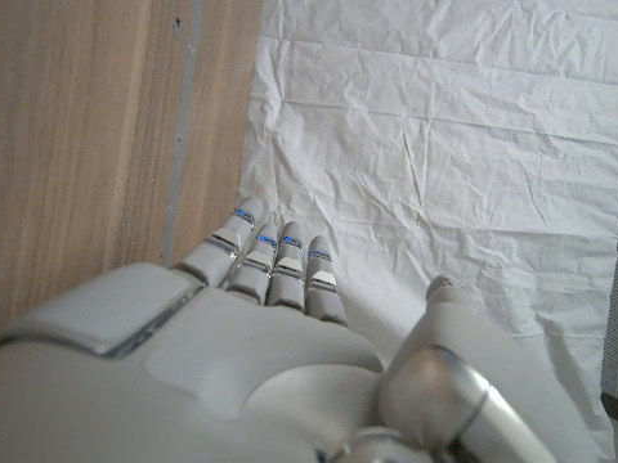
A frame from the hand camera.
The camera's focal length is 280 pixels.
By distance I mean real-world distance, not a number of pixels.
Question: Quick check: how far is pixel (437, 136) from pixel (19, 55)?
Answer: About 58.5 cm.

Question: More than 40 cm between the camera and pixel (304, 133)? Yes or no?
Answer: Yes.

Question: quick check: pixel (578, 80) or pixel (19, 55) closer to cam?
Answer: Pixel (19, 55).

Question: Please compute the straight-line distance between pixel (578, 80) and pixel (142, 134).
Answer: About 81.7 cm.

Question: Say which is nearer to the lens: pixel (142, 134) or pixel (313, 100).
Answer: Pixel (142, 134).

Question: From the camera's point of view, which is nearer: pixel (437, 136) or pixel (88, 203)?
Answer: Pixel (88, 203).

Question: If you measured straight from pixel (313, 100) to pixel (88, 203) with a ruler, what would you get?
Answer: About 45.6 cm.

